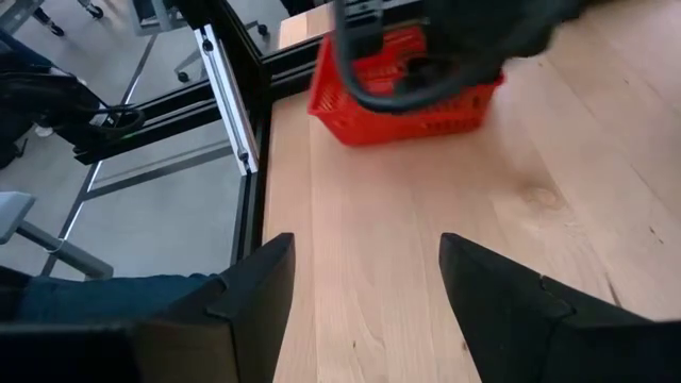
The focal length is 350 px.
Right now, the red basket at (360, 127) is 21.4cm from the gripper tips.
